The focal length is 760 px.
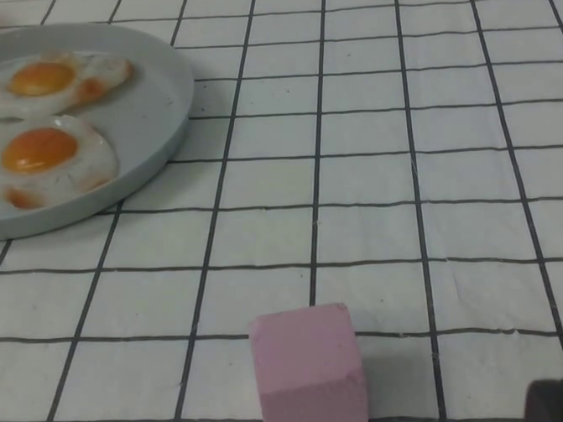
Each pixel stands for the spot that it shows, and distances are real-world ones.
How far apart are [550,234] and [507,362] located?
7.6 cm

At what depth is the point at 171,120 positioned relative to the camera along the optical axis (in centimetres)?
42.2

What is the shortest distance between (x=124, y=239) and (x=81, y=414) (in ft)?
0.314

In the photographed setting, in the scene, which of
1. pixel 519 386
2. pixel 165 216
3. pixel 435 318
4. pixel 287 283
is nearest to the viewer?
pixel 519 386

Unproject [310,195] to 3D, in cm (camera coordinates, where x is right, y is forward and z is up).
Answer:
(1.4, 36.7, 0.7)

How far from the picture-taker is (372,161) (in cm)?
38.2

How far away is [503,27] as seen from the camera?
47.1 centimetres

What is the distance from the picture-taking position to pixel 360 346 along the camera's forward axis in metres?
0.294

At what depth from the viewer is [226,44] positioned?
1.604ft

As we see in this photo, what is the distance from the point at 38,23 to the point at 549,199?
14.41 inches

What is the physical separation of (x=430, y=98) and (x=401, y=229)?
108 millimetres

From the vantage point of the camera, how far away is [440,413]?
26.7 cm

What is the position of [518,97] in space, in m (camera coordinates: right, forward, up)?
(0.127, 0.412, 0.061)

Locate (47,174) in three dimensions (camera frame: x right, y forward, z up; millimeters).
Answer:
(-118, 386, 18)

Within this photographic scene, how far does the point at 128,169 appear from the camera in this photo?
0.390 metres

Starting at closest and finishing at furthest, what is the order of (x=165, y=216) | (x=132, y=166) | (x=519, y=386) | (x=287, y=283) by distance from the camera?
1. (x=519, y=386)
2. (x=287, y=283)
3. (x=165, y=216)
4. (x=132, y=166)

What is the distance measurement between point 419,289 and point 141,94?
0.708 ft

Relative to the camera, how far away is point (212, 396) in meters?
0.282

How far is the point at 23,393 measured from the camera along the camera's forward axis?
29.2 cm

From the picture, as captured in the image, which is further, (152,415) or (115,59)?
(115,59)

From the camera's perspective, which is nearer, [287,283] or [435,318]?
[435,318]

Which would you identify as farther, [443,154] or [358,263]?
[443,154]

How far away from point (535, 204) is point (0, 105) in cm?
29.4
